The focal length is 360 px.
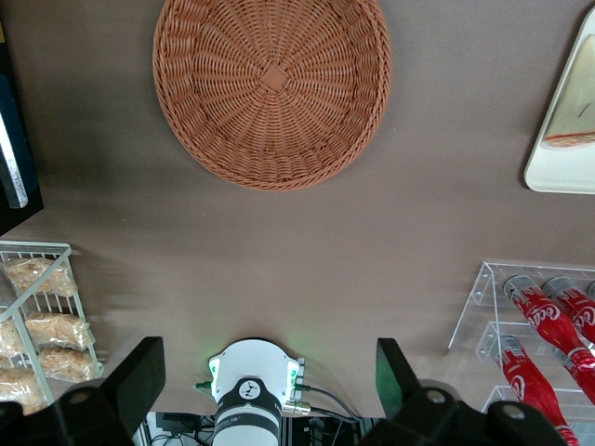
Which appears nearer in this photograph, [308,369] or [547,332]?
[547,332]

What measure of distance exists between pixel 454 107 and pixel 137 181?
0.491 meters

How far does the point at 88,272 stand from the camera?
0.649 metres

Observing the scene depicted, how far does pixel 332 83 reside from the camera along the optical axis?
1.589ft

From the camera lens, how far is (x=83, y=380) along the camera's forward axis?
70.8cm

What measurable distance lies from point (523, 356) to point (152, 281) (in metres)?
0.647

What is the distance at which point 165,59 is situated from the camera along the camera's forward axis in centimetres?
44.0

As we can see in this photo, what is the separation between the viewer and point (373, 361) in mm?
771

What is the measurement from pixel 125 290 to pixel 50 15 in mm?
442

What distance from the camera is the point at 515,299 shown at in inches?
25.40

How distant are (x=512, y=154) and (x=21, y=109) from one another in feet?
2.378

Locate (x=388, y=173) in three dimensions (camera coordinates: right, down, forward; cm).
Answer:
(13.8, -8.5, 56.4)

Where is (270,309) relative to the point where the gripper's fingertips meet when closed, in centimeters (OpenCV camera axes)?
(-4.6, 10.6, 53.4)

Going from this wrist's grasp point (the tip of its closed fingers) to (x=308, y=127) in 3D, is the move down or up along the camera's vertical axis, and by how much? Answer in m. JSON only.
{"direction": "up", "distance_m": 0.195}

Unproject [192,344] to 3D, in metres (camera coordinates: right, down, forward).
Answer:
(-0.221, 0.240, 0.741)

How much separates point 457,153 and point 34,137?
0.633 meters

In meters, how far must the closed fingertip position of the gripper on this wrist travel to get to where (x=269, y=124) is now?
0.403

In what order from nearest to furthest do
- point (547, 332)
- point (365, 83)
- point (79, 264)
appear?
point (365, 83), point (547, 332), point (79, 264)

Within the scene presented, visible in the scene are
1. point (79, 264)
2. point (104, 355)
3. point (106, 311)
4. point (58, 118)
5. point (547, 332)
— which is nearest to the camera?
point (58, 118)

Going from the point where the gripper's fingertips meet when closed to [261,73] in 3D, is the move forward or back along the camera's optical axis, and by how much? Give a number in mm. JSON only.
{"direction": "forward", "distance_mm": 315}

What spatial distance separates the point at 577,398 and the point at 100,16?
113.4cm

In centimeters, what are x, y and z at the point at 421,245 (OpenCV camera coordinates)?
(21.2, 3.1, 63.0)

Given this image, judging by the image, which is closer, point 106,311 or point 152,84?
point 152,84

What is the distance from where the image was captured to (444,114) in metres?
0.521

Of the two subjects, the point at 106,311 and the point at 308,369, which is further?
the point at 308,369

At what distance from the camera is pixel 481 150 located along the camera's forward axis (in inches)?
21.58

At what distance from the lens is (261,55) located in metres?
0.468
